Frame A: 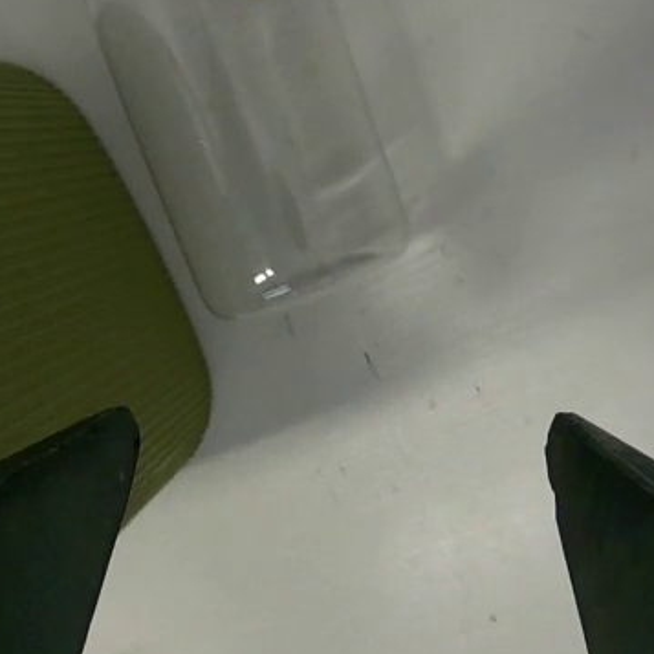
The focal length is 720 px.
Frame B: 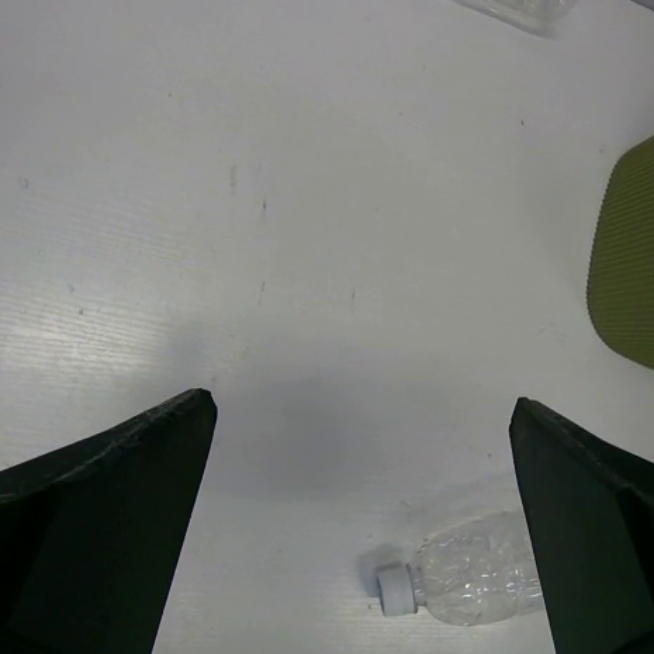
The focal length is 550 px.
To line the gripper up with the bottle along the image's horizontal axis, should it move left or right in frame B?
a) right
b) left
a
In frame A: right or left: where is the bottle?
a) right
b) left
b
